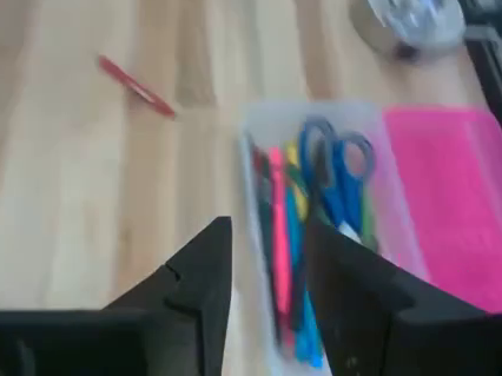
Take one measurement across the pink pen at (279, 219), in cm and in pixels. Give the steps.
Actual size ≈ 14.0 cm
Opposite edges: (277, 147), (284, 326)
Apparent size = √((284 − 277)² + (326 − 147)²) = 179 px
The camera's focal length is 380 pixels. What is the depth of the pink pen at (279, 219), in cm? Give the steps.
Depth = focal length × actual size ÷ apparent size = 380 × 14.0 ÷ 179 = 29.7 cm
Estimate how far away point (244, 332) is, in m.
0.284
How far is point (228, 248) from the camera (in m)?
0.087
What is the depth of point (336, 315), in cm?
8.0
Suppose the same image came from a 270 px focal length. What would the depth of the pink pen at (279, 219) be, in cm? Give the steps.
Depth = focal length × actual size ÷ apparent size = 270 × 14.0 ÷ 179 = 21.1 cm
